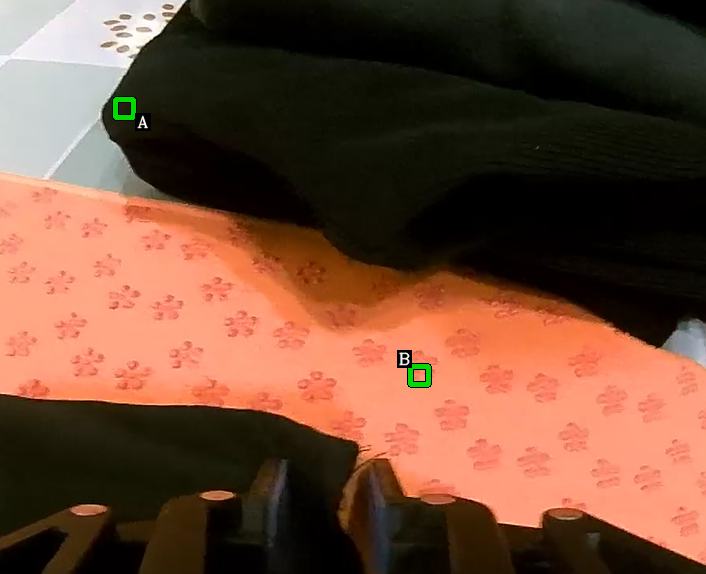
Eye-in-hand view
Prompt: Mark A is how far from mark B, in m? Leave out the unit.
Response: 0.139

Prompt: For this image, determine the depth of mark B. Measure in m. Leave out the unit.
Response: 0.197

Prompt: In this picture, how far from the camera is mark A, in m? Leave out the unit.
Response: 0.193

